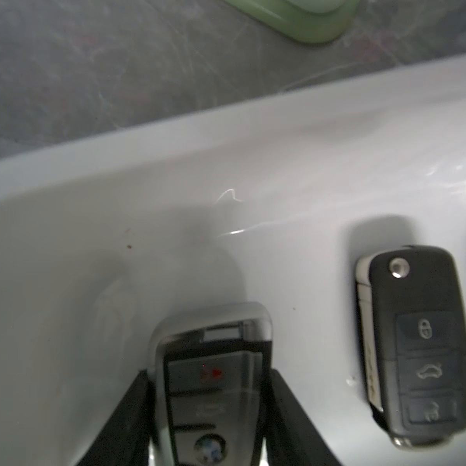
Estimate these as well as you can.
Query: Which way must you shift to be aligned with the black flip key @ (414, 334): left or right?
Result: right
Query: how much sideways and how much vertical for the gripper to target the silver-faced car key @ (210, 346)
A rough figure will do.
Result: left 0 cm; up 3 cm
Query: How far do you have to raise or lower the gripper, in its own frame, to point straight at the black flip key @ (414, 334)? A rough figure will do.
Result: up 2 cm
